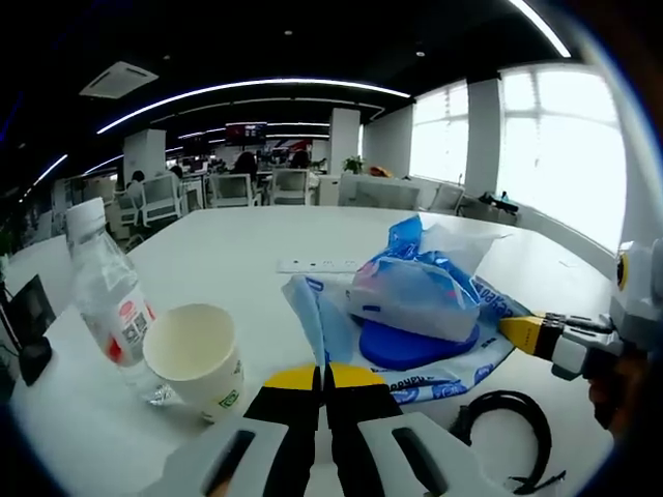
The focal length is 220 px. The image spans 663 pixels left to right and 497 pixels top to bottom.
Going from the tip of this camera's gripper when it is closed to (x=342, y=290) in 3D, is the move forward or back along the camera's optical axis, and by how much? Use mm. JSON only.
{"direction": "forward", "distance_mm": 47}

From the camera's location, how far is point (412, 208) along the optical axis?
1.081m

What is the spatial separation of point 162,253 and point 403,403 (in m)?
0.559

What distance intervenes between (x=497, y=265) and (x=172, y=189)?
9.265ft

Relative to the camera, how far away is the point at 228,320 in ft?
0.441

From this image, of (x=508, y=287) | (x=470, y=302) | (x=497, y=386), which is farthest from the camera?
(x=508, y=287)

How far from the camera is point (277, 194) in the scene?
7.673 ft

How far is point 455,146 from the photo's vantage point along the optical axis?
2430mm

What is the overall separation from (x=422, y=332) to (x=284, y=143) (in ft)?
18.501

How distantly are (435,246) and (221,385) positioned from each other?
0.189 metres

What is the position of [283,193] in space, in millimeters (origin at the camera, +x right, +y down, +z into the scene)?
(-527, -769, 2346)

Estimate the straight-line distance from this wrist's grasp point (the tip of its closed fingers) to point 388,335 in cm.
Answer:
5.0

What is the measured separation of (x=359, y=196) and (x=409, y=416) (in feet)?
3.548

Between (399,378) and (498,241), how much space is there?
87.6cm

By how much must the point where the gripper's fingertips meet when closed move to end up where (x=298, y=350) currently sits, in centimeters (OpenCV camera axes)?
(-3.1, 4.6, 9.8)

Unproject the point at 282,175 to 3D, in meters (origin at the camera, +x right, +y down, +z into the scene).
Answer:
(-0.536, -0.964, 2.285)

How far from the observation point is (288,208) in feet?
2.841

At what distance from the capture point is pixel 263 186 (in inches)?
90.17

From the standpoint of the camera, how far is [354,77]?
9.344 ft

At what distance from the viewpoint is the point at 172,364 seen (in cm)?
11.2

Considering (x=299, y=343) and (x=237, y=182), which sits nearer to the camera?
(x=299, y=343)

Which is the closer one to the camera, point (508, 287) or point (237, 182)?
point (508, 287)

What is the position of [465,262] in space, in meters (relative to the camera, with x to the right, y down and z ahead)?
(0.114, 0.001, 0.159)

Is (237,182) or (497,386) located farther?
(237,182)

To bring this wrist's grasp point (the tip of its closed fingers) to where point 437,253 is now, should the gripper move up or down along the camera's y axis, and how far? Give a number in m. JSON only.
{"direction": "up", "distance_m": 0.057}

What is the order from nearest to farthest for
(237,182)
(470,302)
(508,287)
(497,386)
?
(470,302) < (497,386) < (508,287) < (237,182)

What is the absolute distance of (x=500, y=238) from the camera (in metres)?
0.743
